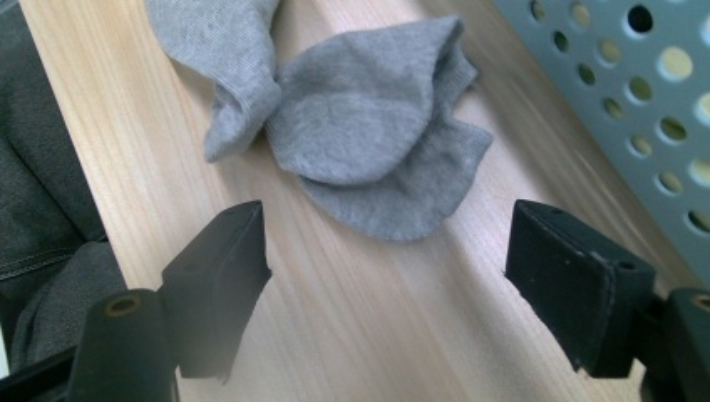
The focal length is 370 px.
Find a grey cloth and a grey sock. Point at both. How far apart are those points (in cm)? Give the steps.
Grey cloth: at (396, 206), depth ≈ 13.9 cm
Grey sock: at (349, 121), depth ≈ 14.4 cm
Difference across the image ≈ 3.8 cm
Depth difference = 14.4 − 13.9 = 0.5 cm
Total distance = √(difference across the image² + depth difference²) = √(3.8² + 0.5²) = 3.8 cm
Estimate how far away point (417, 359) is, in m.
0.142
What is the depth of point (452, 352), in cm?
14.0
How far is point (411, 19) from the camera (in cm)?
16.5
